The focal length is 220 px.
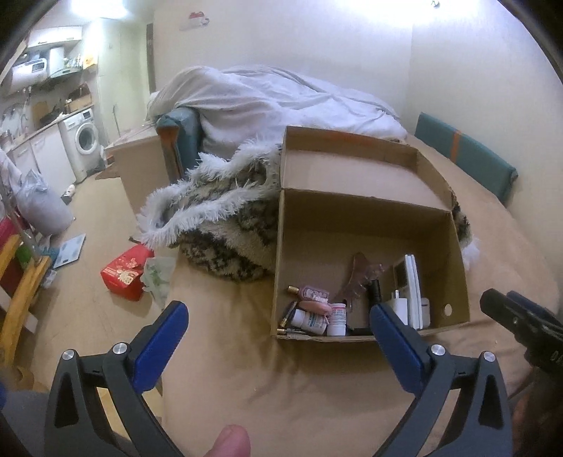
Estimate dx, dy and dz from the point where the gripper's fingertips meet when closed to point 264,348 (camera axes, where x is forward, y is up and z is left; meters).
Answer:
(0.135, -0.112, 0.020)

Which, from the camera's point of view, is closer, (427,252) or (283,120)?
(427,252)

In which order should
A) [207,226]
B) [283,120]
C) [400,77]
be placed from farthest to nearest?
[400,77], [283,120], [207,226]

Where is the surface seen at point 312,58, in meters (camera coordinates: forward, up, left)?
(1.206, 1.364, -0.251)

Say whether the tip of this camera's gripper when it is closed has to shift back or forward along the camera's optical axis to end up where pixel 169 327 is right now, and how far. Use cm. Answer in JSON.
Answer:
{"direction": "back", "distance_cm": 5.0}

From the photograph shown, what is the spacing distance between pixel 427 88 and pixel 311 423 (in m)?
2.04

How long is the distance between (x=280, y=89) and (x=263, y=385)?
137.1 centimetres

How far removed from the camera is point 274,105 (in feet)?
1.69

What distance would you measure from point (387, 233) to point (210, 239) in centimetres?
30.0

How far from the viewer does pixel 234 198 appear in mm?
333

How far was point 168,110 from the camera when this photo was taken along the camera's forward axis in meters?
0.55

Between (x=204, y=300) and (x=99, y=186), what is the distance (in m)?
2.20

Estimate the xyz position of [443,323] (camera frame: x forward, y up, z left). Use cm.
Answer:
(26.1, -13.9, -26.7)

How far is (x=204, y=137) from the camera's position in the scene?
0.53 m

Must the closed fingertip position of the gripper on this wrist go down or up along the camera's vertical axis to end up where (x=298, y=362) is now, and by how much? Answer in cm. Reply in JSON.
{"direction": "down", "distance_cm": 12.9}

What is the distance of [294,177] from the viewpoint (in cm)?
30.0

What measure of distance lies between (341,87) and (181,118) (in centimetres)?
145.8

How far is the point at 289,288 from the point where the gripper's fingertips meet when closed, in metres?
0.19

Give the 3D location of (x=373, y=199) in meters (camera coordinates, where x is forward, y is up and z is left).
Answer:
(0.274, 0.054, -0.127)

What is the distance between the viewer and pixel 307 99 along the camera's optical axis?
1028mm

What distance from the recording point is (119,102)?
75.88 inches

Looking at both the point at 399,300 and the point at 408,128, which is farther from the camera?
the point at 408,128

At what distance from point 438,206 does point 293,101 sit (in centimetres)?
103.8

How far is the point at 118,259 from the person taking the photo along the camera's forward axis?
81.3cm

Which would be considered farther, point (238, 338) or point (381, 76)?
point (381, 76)

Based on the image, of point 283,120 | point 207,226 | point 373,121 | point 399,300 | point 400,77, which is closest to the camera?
point 399,300

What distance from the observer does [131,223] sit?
3.763 ft
